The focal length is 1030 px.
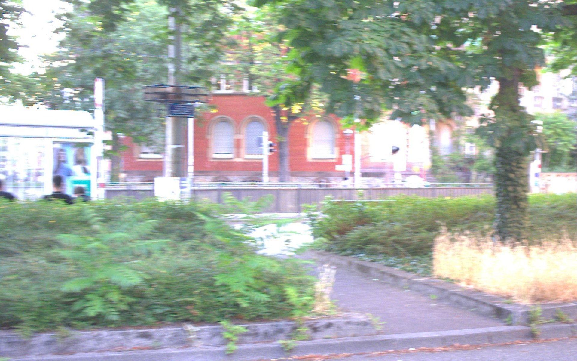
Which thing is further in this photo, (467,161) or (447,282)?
(467,161)

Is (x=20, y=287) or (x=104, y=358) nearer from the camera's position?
(x=104, y=358)

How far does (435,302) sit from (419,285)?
88 centimetres

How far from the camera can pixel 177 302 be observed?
868cm

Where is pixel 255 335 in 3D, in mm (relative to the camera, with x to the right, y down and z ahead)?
(-262, 1331, 8704)

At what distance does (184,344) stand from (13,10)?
5.04 meters

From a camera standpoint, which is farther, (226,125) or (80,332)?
(226,125)

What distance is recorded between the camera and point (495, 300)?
1061cm

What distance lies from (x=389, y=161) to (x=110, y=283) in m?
54.2

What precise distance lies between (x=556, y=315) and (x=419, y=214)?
5.83 metres

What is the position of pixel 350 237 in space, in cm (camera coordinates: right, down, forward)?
(98, 92, 1572)

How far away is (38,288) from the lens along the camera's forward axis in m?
8.66

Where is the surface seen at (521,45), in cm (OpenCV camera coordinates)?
(263, -146, 1151)

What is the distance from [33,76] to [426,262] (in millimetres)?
35471

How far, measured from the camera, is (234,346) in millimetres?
8504

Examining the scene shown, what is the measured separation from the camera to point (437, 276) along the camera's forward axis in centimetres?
1233

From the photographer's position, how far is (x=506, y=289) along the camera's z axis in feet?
36.5

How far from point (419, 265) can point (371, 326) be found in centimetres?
452

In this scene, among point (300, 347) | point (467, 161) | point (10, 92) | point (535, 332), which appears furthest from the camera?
point (467, 161)

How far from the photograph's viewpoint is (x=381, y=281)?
1310cm

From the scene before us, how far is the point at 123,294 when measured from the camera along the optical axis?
844 centimetres

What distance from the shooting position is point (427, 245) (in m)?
14.3

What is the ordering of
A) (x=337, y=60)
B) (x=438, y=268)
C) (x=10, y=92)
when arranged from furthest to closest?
(x=10, y=92)
(x=438, y=268)
(x=337, y=60)
